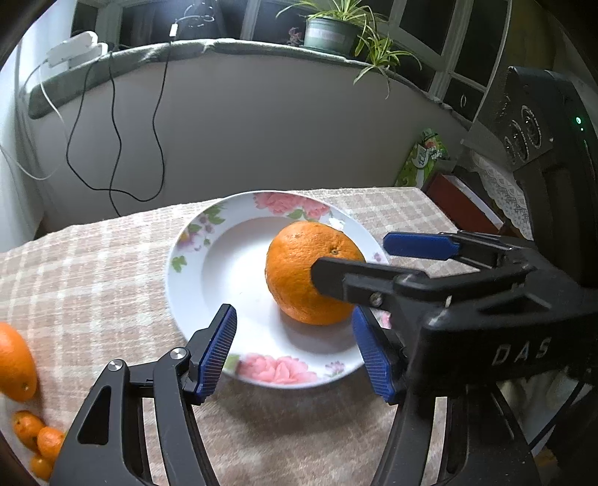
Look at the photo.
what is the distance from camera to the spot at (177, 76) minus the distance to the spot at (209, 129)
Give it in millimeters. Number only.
-126
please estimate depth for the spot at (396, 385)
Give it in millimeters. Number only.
60
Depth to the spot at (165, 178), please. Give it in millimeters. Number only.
464
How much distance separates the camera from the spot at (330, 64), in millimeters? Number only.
407
